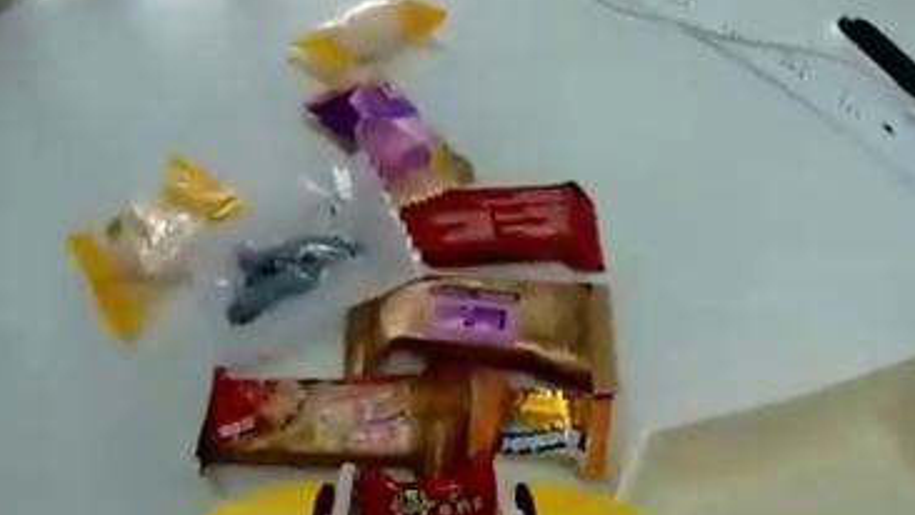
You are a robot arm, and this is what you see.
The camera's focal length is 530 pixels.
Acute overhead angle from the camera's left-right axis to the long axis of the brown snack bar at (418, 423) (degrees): 1°
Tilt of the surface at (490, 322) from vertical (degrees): 85°
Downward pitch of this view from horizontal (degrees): 58°
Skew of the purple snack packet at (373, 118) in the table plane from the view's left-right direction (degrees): 51°
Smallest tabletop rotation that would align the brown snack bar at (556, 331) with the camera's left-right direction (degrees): 2°
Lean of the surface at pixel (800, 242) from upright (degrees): 90°
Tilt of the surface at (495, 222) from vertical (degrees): 85°
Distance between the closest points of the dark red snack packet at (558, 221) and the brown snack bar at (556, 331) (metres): 0.01 meters
